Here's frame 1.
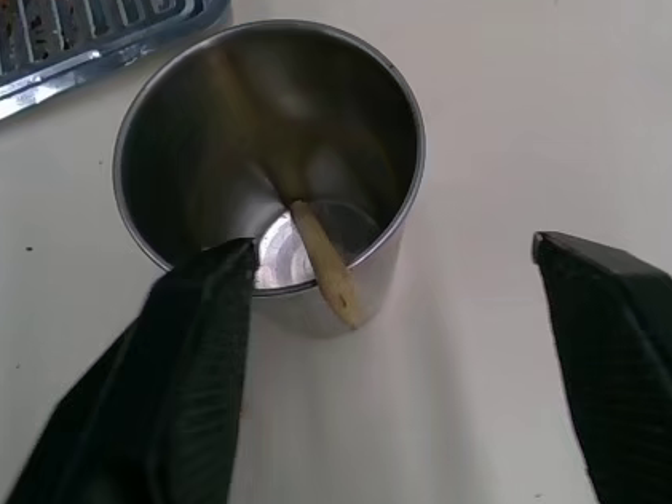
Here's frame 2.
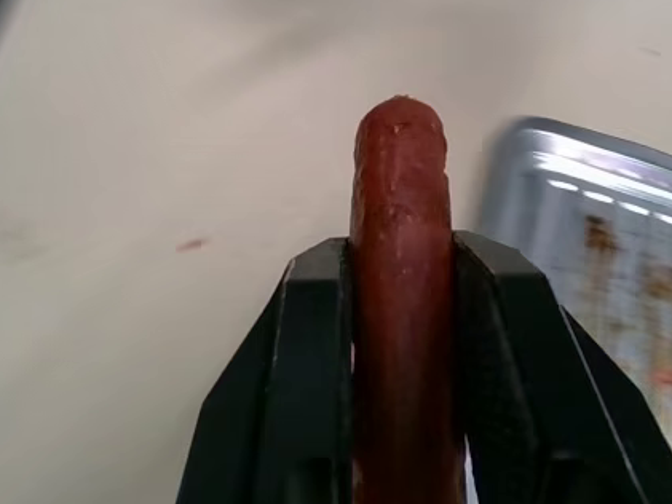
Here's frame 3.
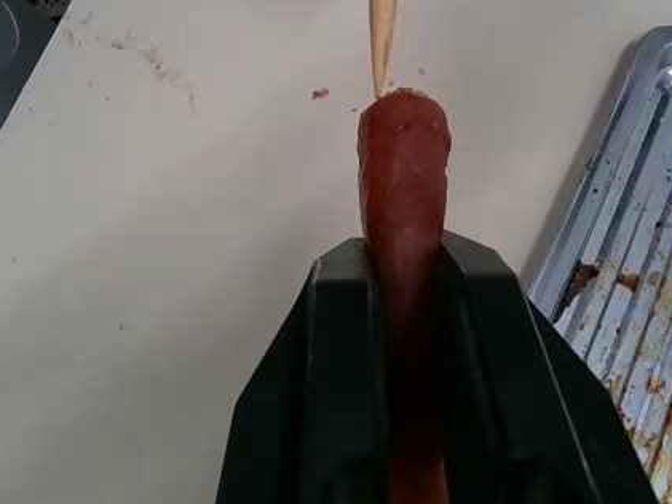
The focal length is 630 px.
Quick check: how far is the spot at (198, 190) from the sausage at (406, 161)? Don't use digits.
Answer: Eleven centimetres
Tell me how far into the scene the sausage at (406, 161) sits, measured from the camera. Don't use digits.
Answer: Nine centimetres
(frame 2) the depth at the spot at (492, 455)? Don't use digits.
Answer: Seven centimetres
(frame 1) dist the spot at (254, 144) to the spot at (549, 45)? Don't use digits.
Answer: Thirteen centimetres
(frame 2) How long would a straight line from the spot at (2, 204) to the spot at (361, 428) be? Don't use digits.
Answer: Sixteen centimetres
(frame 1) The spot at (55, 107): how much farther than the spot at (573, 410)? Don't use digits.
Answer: Seventeen centimetres
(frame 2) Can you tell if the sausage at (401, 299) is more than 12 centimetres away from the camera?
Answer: No
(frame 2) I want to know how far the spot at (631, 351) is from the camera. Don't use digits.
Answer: Nineteen centimetres
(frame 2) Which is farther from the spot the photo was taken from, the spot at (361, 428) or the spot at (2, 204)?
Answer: The spot at (2, 204)
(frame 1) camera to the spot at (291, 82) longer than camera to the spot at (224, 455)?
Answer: Yes
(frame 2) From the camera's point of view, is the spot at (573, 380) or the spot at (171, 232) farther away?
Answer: The spot at (171, 232)
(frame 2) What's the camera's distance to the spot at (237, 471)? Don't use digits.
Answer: Six centimetres
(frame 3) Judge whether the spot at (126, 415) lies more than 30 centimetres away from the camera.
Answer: No
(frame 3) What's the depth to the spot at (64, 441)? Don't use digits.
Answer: Sixteen centimetres
